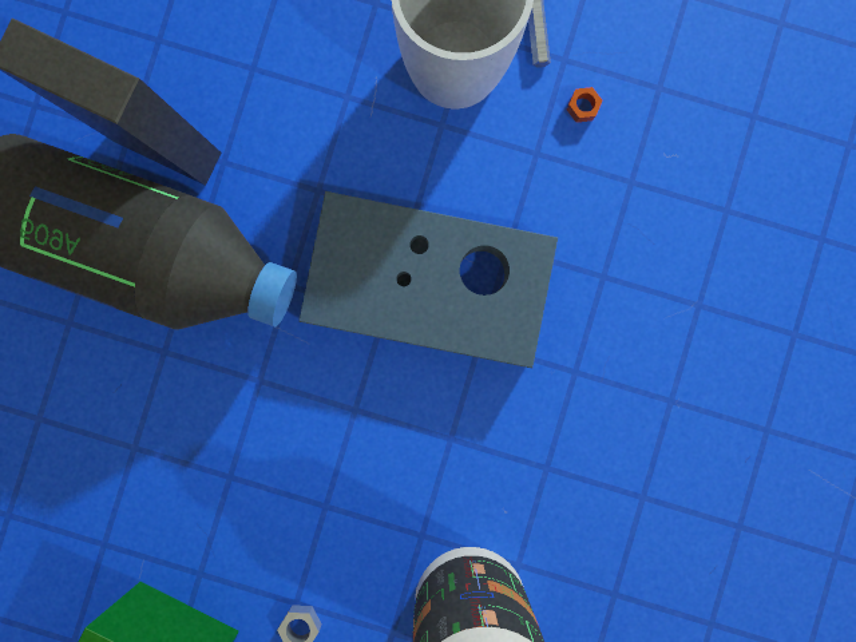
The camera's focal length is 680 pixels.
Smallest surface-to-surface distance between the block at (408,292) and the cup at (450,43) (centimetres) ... 5.9
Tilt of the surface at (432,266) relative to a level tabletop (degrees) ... 0
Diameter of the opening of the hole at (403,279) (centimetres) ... 0.8
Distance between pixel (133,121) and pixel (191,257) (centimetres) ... 6.5
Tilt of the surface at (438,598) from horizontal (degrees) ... 90
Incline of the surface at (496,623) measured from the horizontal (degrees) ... 90
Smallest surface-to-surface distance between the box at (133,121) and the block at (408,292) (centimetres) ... 6.6
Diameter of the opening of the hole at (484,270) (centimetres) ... 2.6
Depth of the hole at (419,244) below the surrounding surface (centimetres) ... 1.1
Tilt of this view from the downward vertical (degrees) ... 2
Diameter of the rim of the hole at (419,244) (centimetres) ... 1.0
